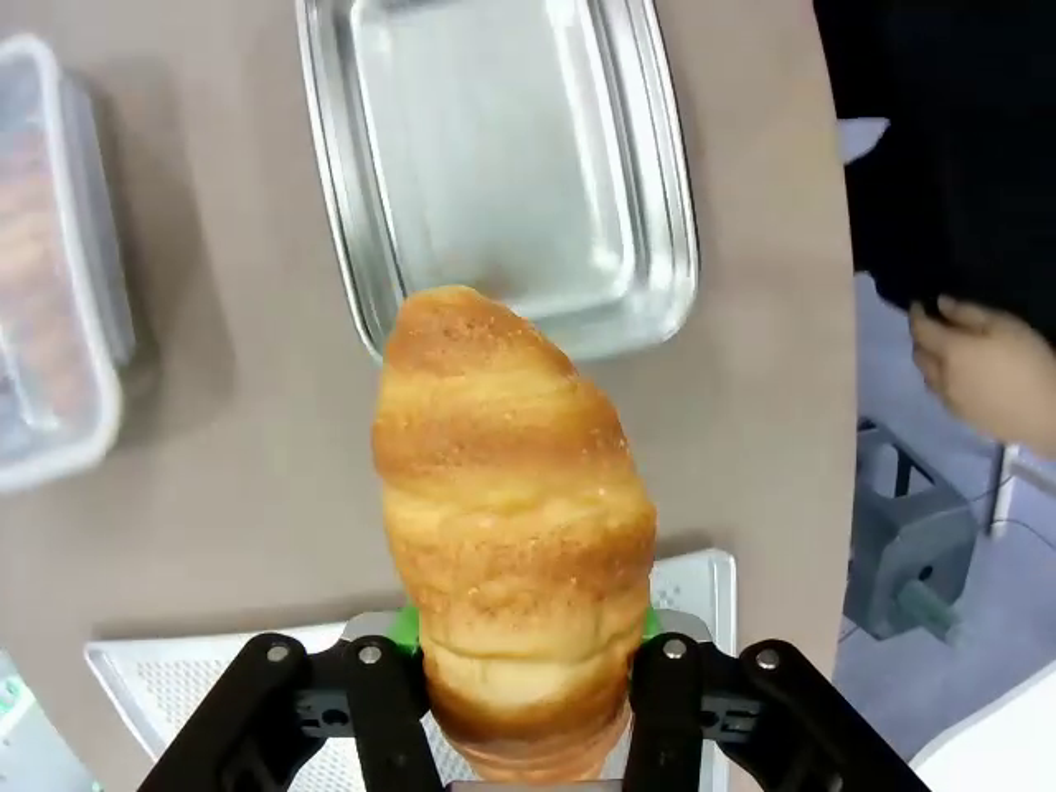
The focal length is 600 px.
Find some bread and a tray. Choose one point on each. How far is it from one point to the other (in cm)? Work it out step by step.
Bread: at (522, 515), depth ≈ 9.3 cm
Tray: at (500, 136), depth ≈ 24.2 cm
Offset in the image plane ≈ 13.6 cm
Depth offset = 24.2 − 9.3 = 14.9 cm
Straight-line distance = √(offset in the image plane² + depth offset²) = √(13.6² + 14.9²) = 20.2 cm
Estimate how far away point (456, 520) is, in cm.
9.5
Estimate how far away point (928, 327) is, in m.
0.368
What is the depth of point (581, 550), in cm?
9.4
